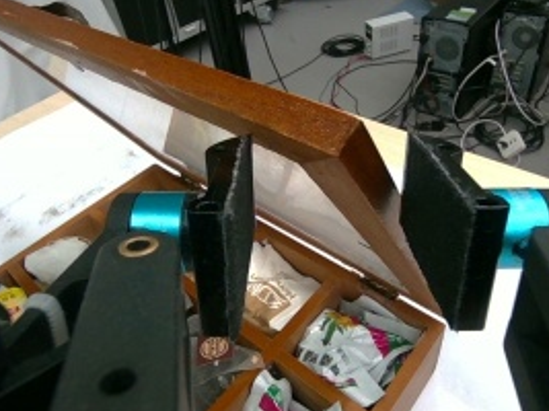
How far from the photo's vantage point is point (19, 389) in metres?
0.060

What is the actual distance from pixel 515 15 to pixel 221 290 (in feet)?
5.481

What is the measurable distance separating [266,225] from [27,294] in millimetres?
159

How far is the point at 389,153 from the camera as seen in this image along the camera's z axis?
437mm

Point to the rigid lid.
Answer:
(167, 79)

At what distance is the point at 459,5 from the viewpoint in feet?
4.747

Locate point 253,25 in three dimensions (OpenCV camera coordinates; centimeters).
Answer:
(-11.1, -98.4, 242.5)

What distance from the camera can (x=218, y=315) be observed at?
8.8 cm

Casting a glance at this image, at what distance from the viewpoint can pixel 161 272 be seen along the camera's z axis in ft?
0.228

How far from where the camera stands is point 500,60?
1430mm

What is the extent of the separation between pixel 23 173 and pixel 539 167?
4.684 ft

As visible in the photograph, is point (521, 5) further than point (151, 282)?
Yes

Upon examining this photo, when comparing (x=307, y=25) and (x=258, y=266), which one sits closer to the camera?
(x=258, y=266)

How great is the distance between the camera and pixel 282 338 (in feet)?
0.785

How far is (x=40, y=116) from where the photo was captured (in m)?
0.574

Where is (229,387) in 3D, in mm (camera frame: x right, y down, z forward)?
(-22, 91, 224)

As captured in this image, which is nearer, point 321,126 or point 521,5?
point 321,126

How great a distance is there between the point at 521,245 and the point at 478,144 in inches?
61.85
